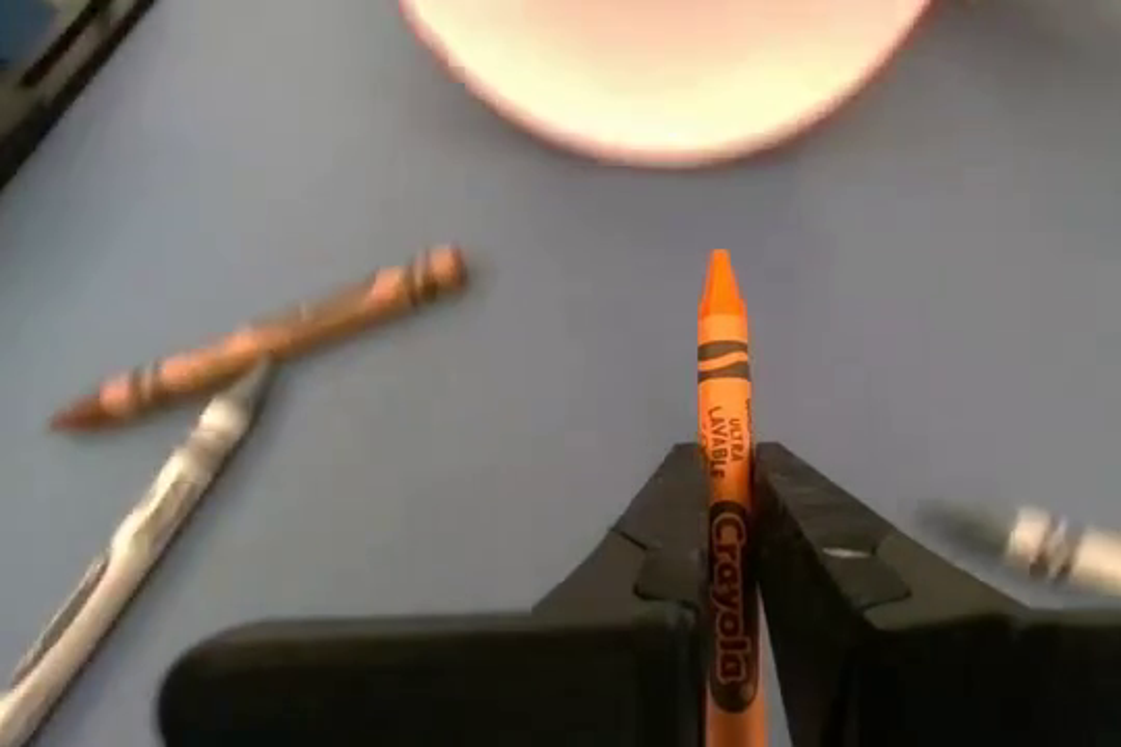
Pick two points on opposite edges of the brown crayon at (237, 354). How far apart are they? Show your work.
True span ≈ 9.4 cm
Opposite edges: (51, 429), (468, 262)
Apparent span = √((468 − 51)² + (429 − 262)²) = 449 px
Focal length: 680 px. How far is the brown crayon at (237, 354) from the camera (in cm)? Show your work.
Distance = focal length × true span / apparent span = 680 × 9.4 / 449 = 14.2 cm
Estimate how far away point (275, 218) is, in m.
0.170
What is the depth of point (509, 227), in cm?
16.8
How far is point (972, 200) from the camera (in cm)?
16.8
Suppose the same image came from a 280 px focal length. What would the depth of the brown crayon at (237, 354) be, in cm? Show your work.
Distance = focal length × true span / apparent span = 280 × 9.4 / 449 = 5.9 cm
